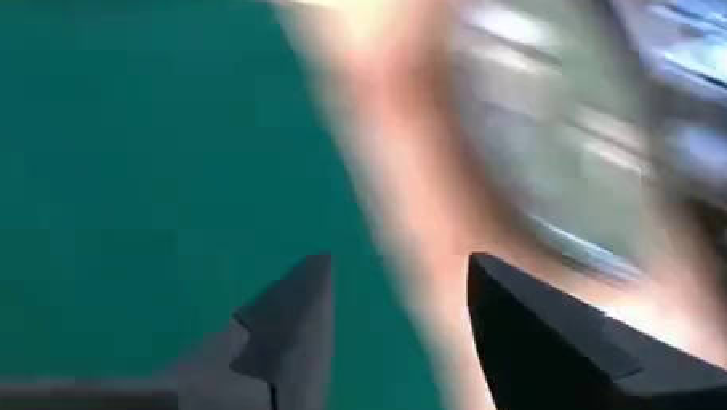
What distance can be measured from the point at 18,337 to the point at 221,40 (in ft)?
0.40

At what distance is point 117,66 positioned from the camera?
0.559 feet

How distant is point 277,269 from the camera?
0.19m

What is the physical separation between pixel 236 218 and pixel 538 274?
183 mm

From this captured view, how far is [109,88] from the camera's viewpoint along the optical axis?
0.549ft

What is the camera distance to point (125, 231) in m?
0.16

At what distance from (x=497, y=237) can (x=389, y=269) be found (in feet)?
0.26

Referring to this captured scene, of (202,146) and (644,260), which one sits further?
(644,260)

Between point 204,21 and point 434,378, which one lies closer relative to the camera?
point 204,21

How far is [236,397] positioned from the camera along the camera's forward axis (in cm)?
4.4

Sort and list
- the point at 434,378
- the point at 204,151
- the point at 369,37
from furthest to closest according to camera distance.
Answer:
the point at 369,37 > the point at 434,378 > the point at 204,151

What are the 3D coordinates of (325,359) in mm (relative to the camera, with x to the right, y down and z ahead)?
(-7, 27, 92)

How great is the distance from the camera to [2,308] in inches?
5.37

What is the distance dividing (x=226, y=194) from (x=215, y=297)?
0.119ft

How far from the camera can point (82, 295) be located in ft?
0.49

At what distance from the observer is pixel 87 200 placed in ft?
0.51

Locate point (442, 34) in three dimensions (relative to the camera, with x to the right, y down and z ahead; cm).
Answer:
(4.5, -9.7, 29.2)

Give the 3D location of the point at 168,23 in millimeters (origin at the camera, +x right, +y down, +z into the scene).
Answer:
(-71, -66, 186)

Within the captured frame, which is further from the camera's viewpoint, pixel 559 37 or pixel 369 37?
pixel 559 37

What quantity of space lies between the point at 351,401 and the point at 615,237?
0.21 meters

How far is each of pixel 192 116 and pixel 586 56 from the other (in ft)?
0.96

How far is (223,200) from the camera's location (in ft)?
0.60

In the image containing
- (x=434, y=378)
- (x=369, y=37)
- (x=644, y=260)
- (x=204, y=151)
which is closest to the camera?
(x=204, y=151)
